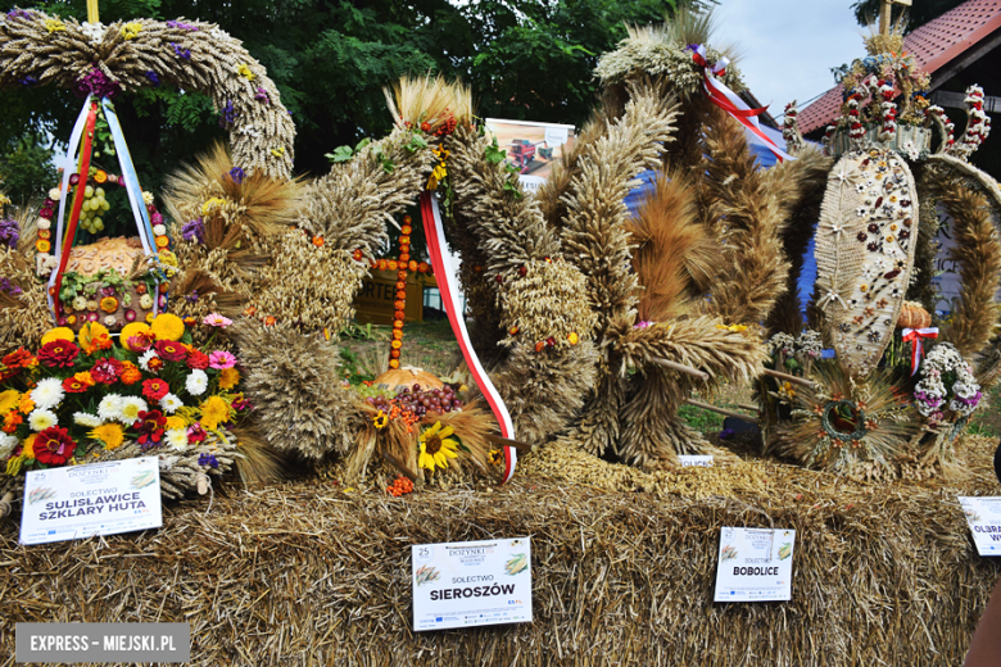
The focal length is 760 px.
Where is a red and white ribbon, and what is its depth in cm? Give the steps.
Location: (460, 323)
Edge pixels: (421, 195), (513, 472)
Size in the image = sqrt((513 - 421)**2 + (472 - 195)**2) = 292 px
True size ~ 76.9 cm
Depth = focal length * true size / size in the image = 760 * 76.9 / 292 = 200.2 cm
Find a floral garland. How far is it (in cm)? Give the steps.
Location: (946, 385)
Edge pixels: (945, 343), (947, 421)
Size in the image = sqrt((947 - 945)**2 + (421 - 343)**2) = 78 px
True size ~ 24.0 cm
Depth = focal length * true size / size in the image = 760 * 24.0 / 78 = 233.8 cm
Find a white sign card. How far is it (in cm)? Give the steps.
Location: (91, 500)
Edge pixels: (22, 513), (159, 488)
Size in the image = sqrt((159 - 22)**2 + (513 - 488)**2) = 139 px
True size ~ 29.2 cm
Depth = focal length * true size / size in the image = 760 * 29.2 / 139 = 159.7 cm
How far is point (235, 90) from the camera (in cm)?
184.4
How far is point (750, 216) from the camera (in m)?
2.317
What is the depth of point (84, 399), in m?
1.700
